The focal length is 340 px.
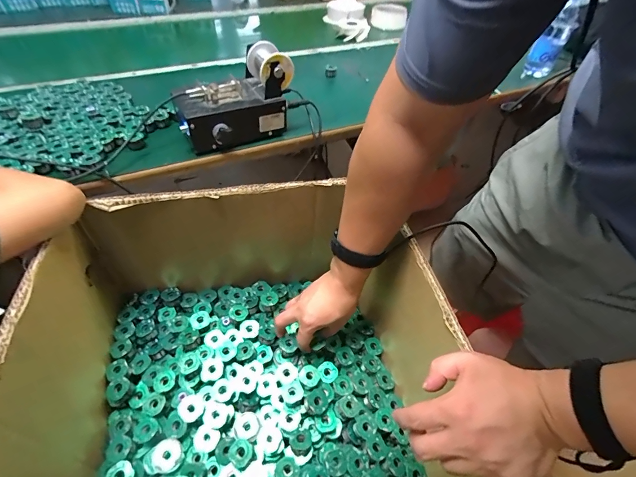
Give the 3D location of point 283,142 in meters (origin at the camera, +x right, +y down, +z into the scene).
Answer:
(-0.068, -0.189, 0.664)

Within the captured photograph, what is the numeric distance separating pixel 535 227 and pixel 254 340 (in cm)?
46.2

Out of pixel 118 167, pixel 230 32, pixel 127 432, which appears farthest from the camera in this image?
pixel 230 32

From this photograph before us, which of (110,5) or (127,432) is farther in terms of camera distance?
(110,5)

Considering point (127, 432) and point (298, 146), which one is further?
point (298, 146)

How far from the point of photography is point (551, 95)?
19.36 inches

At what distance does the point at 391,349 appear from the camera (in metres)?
0.55

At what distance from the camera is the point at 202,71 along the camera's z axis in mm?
852

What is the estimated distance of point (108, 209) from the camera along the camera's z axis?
1.499ft

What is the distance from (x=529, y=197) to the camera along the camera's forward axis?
496 mm

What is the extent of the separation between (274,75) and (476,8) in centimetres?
43.0

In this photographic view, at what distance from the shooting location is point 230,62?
0.91 m

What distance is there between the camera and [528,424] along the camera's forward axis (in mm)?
279

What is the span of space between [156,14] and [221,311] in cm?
116.9

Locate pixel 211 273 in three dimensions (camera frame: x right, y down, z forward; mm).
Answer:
(-194, 64, 611)

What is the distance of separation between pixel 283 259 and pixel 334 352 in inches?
7.25

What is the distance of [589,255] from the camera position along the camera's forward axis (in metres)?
0.42

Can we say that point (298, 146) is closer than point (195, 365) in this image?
No

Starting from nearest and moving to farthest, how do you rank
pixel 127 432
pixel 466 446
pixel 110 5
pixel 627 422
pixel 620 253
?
pixel 627 422
pixel 466 446
pixel 620 253
pixel 127 432
pixel 110 5

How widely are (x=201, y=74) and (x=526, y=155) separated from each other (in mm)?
752

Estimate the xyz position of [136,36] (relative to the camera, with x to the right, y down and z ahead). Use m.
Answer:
(-0.611, -0.679, 1.129)

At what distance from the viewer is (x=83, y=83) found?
731mm

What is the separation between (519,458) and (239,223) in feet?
1.48
